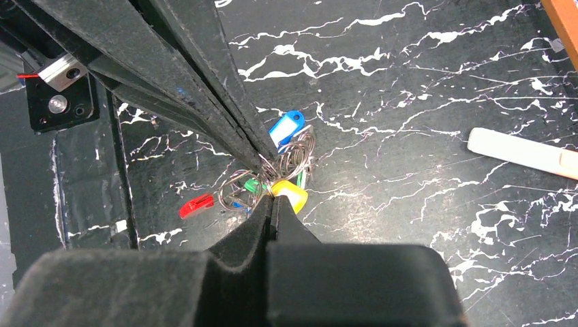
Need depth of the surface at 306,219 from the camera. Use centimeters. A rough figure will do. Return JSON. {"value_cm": 28}
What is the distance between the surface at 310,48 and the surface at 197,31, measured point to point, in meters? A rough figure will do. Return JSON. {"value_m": 0.23}
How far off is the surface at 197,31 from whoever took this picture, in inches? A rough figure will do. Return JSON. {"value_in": 4}
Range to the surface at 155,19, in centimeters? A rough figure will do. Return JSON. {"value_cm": 9}
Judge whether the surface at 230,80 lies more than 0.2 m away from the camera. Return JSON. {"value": false}
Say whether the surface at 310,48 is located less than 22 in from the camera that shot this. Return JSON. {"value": true}
